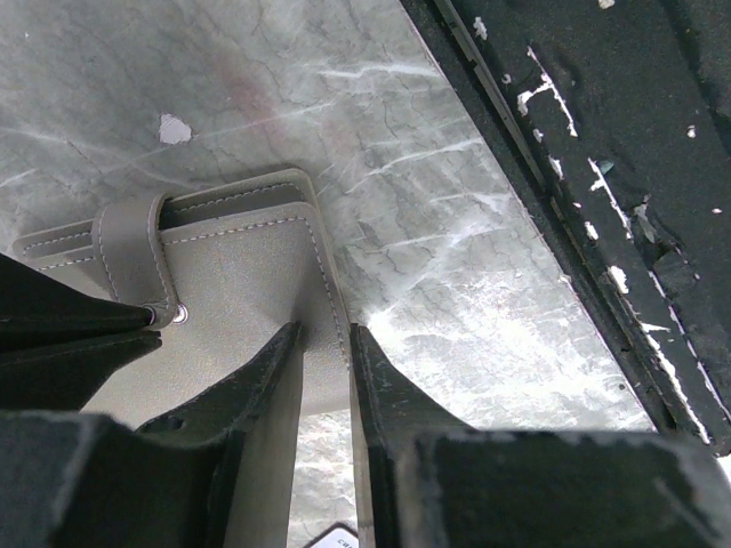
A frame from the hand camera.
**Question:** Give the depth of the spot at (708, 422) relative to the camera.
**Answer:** 0.166 metres.

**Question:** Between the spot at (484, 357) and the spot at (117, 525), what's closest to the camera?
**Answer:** The spot at (117, 525).

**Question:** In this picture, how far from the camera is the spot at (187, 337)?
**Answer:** 0.151 metres.

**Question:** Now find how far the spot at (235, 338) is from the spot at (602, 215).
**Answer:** 0.114 metres.

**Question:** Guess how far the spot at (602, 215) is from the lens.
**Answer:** 0.143 metres.

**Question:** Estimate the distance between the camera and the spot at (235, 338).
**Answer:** 0.151 metres.

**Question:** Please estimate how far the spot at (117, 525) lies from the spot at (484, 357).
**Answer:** 0.142 metres.

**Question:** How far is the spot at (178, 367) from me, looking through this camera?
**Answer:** 0.155 metres.

